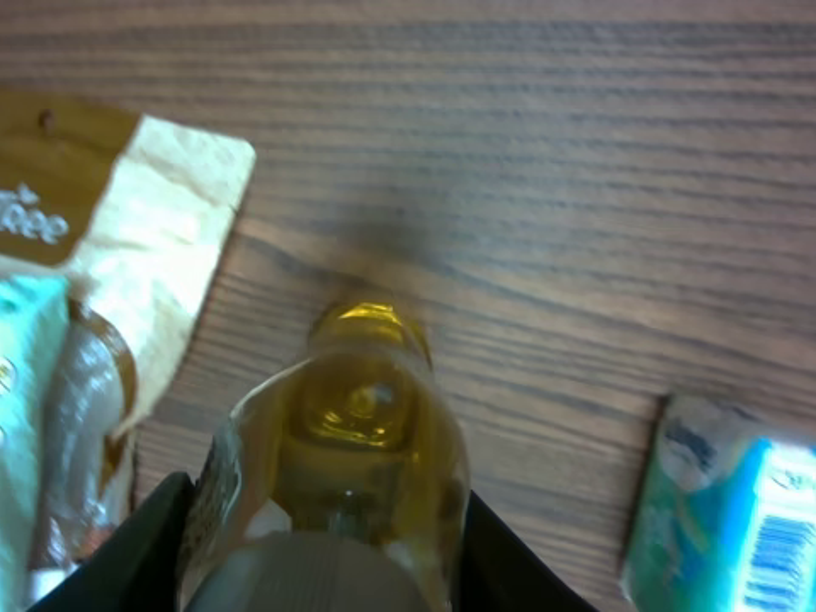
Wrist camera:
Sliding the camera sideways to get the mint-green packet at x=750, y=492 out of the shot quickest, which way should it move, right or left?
left
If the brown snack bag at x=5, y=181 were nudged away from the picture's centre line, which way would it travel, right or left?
left
